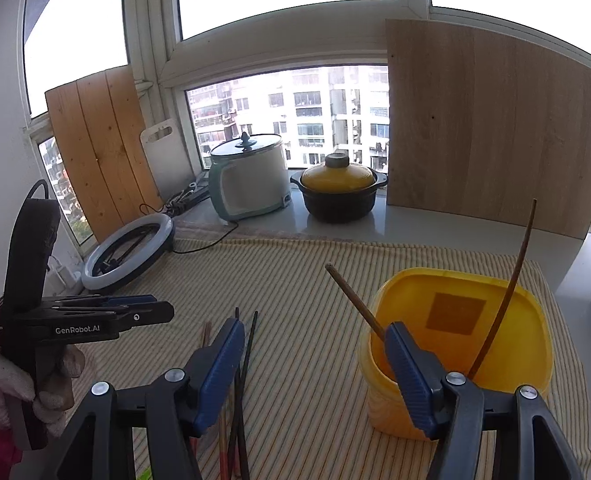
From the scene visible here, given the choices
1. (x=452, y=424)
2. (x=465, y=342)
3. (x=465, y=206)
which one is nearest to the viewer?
(x=452, y=424)

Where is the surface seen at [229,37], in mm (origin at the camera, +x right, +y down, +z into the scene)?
(-170, -500, 516)

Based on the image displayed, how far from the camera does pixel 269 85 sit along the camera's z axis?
0.627 meters

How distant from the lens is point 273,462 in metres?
0.199

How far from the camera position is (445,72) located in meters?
0.382

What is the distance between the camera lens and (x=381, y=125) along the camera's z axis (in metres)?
0.588

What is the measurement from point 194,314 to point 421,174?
0.501 metres

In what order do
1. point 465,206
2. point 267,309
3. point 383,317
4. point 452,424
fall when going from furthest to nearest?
point 465,206 → point 267,309 → point 383,317 → point 452,424

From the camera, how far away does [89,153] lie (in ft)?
1.603

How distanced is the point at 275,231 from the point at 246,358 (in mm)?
282

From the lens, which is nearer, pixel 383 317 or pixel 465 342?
pixel 383 317

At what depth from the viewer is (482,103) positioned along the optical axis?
0.378 m

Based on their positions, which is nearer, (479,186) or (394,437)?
(394,437)

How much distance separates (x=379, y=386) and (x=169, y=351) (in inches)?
11.87

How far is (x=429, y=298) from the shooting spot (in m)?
0.213

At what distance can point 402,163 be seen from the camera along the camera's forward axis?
1.699 ft

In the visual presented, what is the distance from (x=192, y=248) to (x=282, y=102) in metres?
0.432

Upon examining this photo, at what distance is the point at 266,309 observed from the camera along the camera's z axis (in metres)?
0.371

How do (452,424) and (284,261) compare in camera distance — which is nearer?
(452,424)

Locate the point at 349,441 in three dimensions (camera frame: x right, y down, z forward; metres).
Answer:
(0.050, 0.198, 0.209)

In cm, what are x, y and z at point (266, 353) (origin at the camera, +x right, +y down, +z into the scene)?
(-3.8, 14.0, 31.2)

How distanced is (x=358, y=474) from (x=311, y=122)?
70.5 centimetres

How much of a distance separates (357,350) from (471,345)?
135 mm
